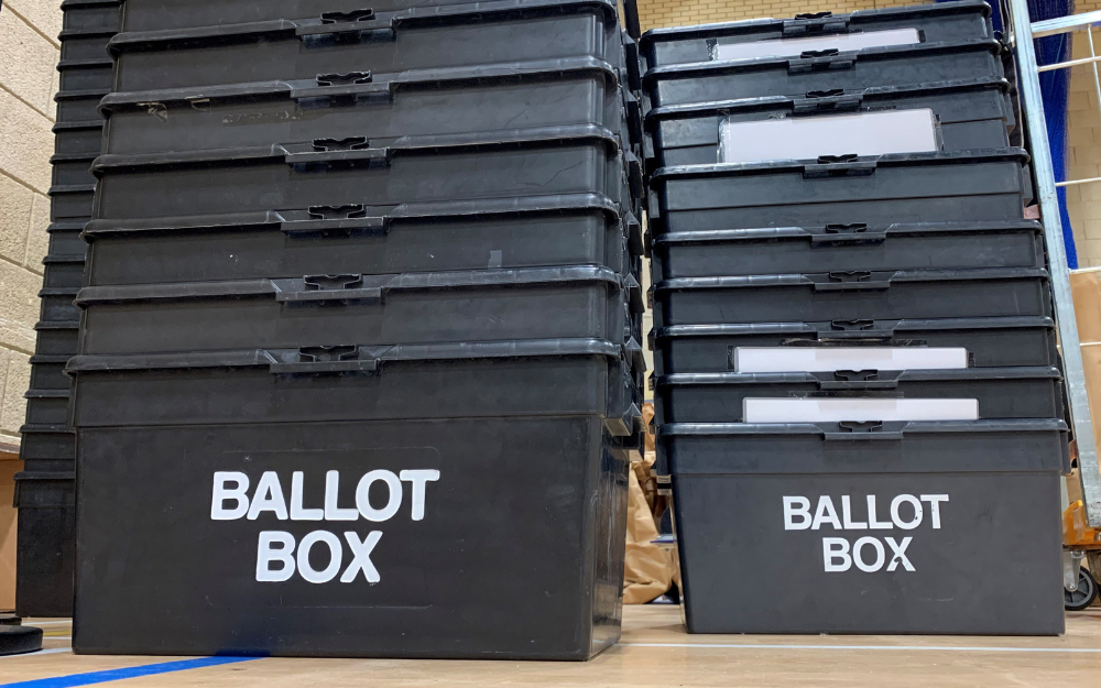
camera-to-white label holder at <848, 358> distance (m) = 1.83
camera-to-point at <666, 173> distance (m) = 1.94
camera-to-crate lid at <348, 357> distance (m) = 1.36
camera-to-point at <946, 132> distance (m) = 1.92
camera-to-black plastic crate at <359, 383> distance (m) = 1.35
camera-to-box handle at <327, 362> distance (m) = 1.35
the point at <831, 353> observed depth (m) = 1.83
